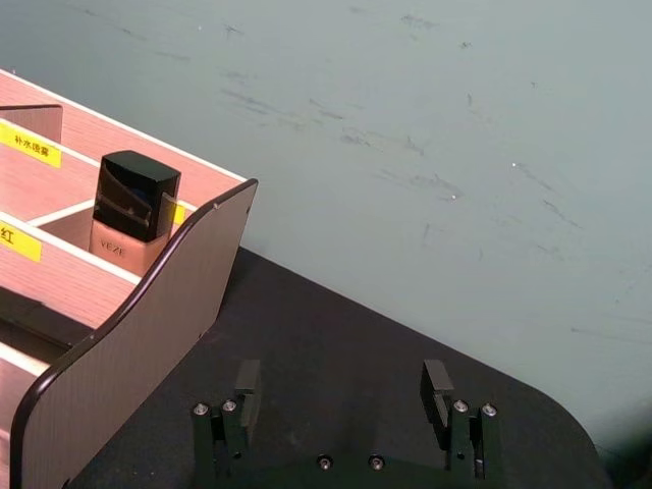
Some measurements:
distance from the spot at x=556, y=334 to the black cap @ x=130, y=204? In inches, please. Roughly is fine. Answer in a sentence.
Answer:
The actual distance between the spot at x=556, y=334 and the black cap @ x=130, y=204 is close to 17 inches.
distance from the spot at x=222, y=199 to the spot at x=405, y=205? In inches, please. Roughly is fine. Answer in a sentence.
Answer:
The actual distance between the spot at x=222, y=199 and the spot at x=405, y=205 is close to 9 inches.
distance from the spot at x=430, y=312 to the spot at x=591, y=179? In inches, please. Roughly is fine. Answer in a sentence.
Answer:
The actual distance between the spot at x=430, y=312 and the spot at x=591, y=179 is close to 8 inches.
distance from the spot at x=191, y=250 to the spot at x=626, y=43? In inches, please. Roughly is fine. Answer in a sentence.
Answer:
The actual distance between the spot at x=191, y=250 and the spot at x=626, y=43 is close to 15 inches.
which one is more distant the spot at x=626, y=43 or the spot at x=222, y=199
Answer in a sentence.
Answer:
Seen from the camera, of the spot at x=626, y=43 and the spot at x=222, y=199 the further one is the spot at x=626, y=43.
